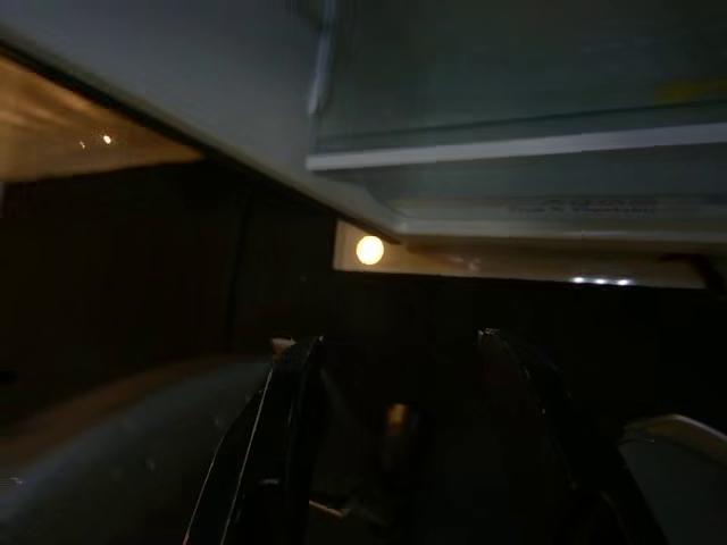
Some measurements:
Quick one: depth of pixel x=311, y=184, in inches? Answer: Around 17.1 inches.
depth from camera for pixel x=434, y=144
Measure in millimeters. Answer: Approximately 381 millimeters.
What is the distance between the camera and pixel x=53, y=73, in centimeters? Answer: About 24.1 centimeters from the camera.
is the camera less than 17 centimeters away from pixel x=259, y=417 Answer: Yes
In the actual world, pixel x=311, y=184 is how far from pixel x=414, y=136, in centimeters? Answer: Best guess: 10.7 centimeters.
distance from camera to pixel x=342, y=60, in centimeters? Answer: I'd say 43.1 centimeters.
